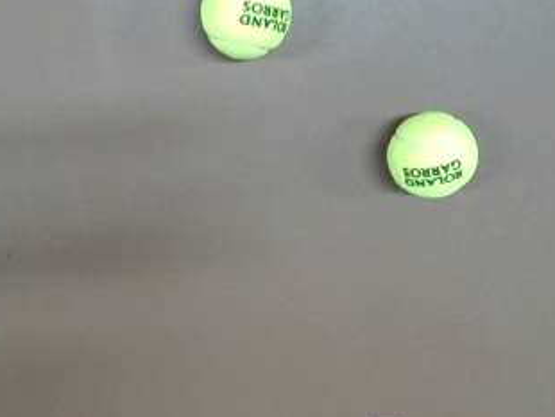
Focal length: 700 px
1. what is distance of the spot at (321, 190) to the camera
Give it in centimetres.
~59.4 cm
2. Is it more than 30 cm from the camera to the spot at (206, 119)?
yes
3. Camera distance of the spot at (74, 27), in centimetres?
~54.0 cm
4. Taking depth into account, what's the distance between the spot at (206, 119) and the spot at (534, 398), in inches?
~15.6 in
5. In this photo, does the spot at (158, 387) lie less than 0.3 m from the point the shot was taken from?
no
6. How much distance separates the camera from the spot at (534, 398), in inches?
~26.1 in
